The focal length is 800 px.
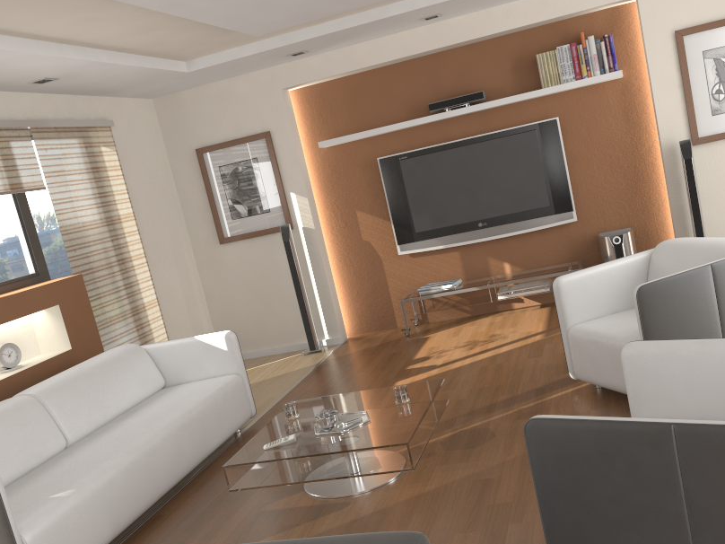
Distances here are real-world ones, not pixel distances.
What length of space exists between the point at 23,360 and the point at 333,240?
9.63 feet

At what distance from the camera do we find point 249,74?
23.1 ft

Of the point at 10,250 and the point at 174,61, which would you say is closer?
the point at 10,250

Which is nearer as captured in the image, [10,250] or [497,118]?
[10,250]

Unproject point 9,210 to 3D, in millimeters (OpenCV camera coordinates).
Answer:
(-2471, -428, 5720)

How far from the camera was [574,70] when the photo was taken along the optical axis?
639cm

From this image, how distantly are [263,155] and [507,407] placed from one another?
3646 mm

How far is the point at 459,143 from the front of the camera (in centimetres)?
682

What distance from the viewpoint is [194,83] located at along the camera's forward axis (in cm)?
696

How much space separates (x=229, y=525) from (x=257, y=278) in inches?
151

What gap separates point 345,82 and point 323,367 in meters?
2.53

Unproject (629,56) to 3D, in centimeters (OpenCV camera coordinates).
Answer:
(216, -175, 641)

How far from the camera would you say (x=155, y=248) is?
693 centimetres

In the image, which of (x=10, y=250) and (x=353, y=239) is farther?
(x=353, y=239)

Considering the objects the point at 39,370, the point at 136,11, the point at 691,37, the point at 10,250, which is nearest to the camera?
the point at 136,11

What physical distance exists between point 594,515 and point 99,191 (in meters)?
5.05

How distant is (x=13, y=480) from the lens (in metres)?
3.97

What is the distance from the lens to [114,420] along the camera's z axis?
476cm

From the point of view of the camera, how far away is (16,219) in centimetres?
576

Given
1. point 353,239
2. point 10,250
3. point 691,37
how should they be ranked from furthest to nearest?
point 353,239 > point 691,37 > point 10,250

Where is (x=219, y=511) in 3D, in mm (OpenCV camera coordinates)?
(-709, 1186, 3945)

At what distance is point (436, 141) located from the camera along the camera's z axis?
6968 mm

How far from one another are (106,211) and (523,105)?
11.5ft
